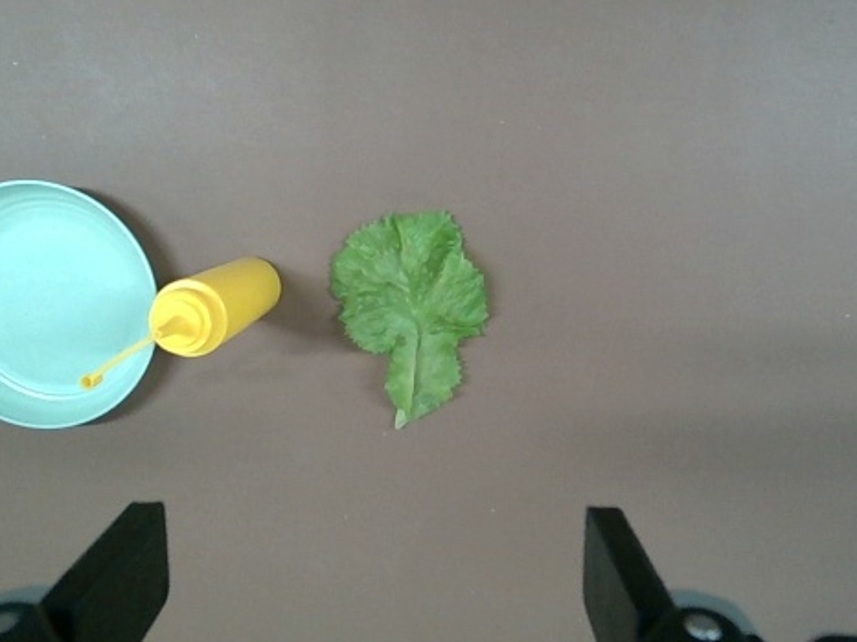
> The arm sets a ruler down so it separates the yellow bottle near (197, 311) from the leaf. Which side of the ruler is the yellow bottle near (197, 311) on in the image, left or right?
left
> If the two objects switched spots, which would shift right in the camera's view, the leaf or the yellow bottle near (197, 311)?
the yellow bottle
